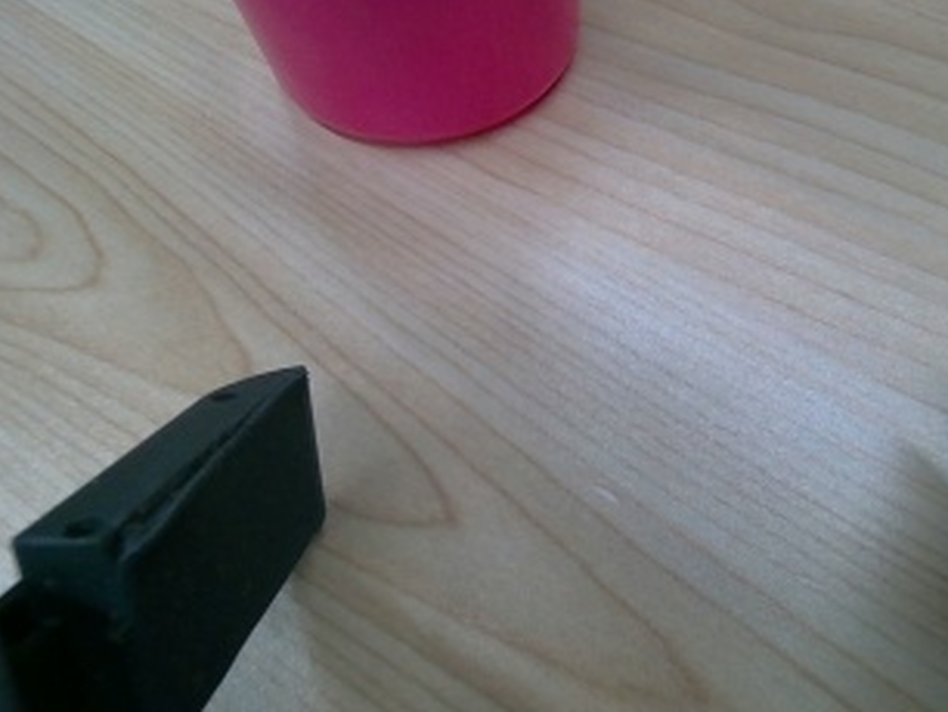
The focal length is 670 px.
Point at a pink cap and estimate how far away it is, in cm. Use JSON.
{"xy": [413, 54], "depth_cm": 10.7}
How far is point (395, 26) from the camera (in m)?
0.102
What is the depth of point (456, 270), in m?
0.115
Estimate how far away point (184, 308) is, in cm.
11.2
